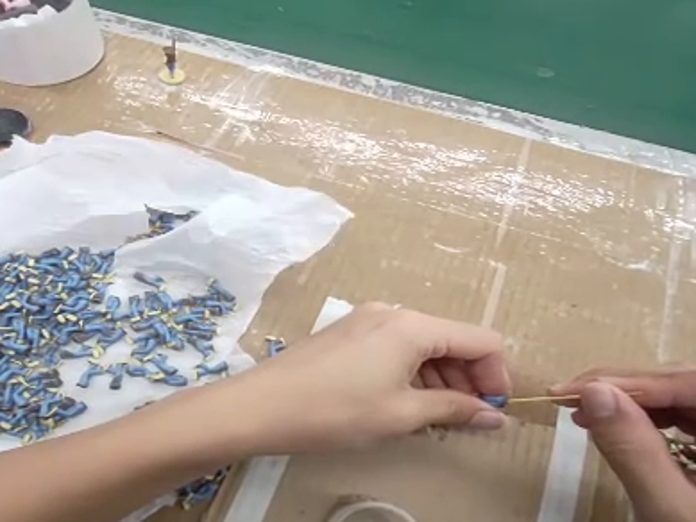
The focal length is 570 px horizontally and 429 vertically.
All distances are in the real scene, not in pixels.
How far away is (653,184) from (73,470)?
39.3cm

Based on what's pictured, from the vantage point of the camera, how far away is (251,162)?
33.7 centimetres

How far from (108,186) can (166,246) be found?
0.053 m

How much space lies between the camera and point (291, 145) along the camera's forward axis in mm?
352

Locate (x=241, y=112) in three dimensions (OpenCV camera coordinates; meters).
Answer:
(-0.070, -0.128, 0.359)

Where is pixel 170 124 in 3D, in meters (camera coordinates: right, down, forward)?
(-0.112, -0.114, 0.341)

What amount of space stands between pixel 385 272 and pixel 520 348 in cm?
8.8

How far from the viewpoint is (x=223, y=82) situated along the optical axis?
0.369m

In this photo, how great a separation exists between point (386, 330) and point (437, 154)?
194 mm

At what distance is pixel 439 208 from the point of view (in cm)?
35.3

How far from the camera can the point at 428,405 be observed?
242 millimetres

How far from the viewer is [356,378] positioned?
0.222 metres

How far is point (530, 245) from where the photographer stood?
1.154 ft

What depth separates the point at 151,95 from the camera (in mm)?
351

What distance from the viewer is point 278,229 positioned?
0.281 meters

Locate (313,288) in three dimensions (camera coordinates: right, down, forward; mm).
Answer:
(-20, 19, 309)
